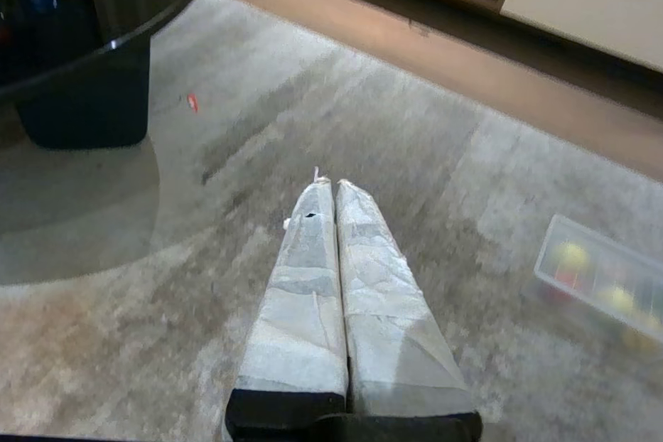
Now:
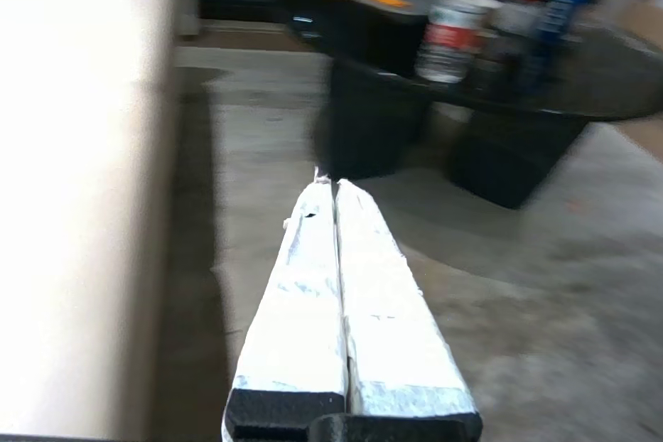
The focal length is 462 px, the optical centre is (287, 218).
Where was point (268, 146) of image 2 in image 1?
hidden
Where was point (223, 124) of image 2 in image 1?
hidden
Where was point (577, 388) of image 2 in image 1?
[453, 314]
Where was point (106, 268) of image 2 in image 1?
out of view
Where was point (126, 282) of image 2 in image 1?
out of view
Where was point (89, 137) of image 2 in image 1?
out of view
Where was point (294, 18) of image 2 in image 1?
out of view
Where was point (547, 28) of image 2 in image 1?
out of view
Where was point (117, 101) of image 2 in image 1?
out of view
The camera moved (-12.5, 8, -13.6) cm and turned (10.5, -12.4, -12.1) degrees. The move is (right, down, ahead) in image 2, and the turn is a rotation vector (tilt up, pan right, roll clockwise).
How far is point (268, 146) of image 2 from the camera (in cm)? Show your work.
Match in image 1: hidden, so can't triangulate
Estimated depth: about 135.9 cm
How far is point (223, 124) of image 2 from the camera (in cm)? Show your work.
Match in image 1: hidden, so can't triangulate
Estimated depth: about 142.8 cm
